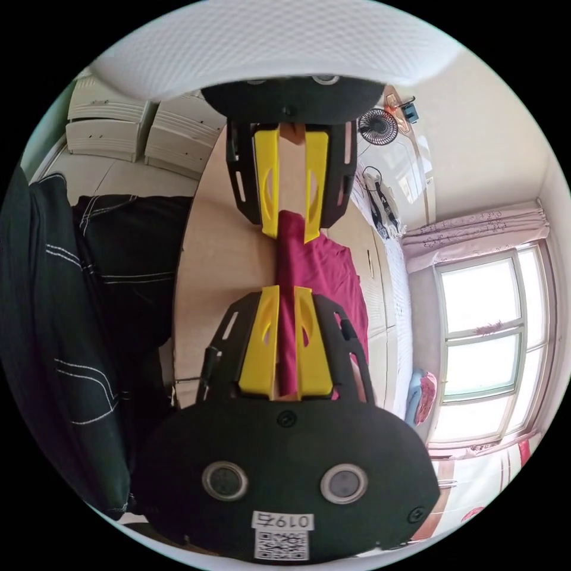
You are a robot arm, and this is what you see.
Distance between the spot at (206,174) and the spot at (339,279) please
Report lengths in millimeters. 377 millimeters.
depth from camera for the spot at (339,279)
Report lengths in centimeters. 42.0 centimeters.
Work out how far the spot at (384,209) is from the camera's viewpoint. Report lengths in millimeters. 1209 millimeters.
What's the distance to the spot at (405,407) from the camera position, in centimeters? 175.7 centimeters.
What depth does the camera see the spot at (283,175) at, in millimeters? 374 millimeters.
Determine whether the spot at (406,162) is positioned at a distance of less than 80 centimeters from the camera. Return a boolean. False
